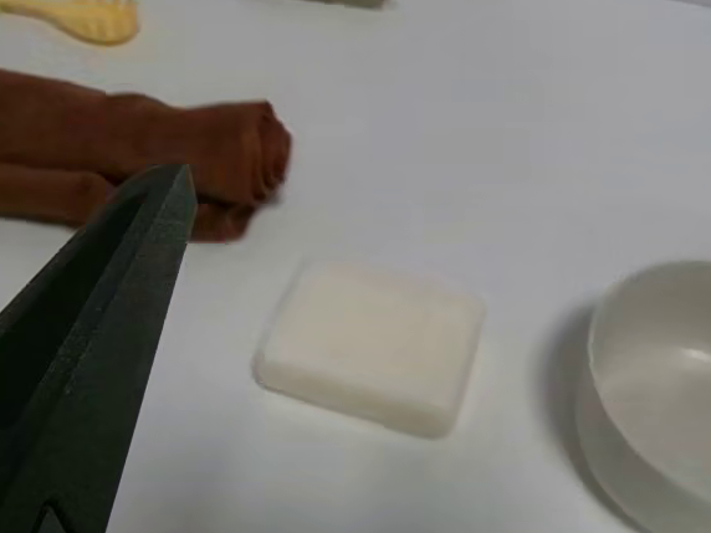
How far is the spot at (13, 362) from me, looking through this camera? Answer in a sentence. -> The camera is 9.1 cm from the spot at (13, 362).
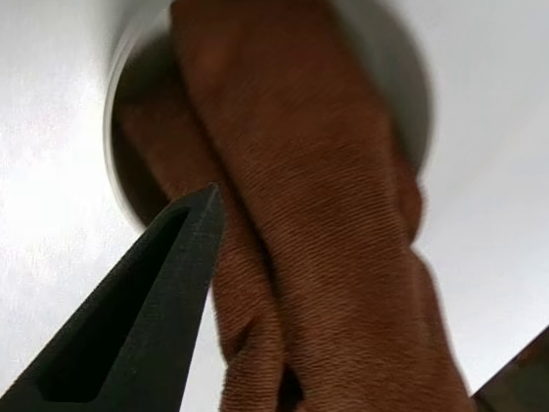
How far is the spot at (502, 74) from me, looking through this camera? Answer in a sentence. -> The camera is 31.7 cm from the spot at (502, 74).
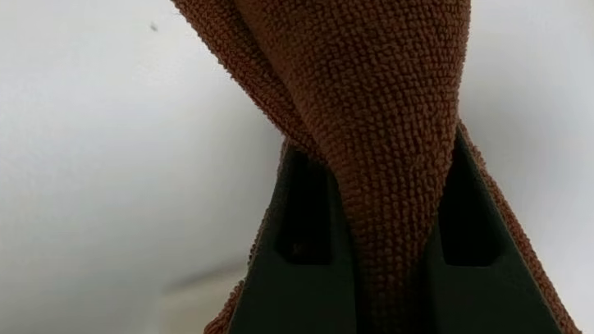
How far is the spot at (387, 118) from me, looking through this camera? Answer in a sentence. -> The camera is 8.6 cm from the spot at (387, 118).
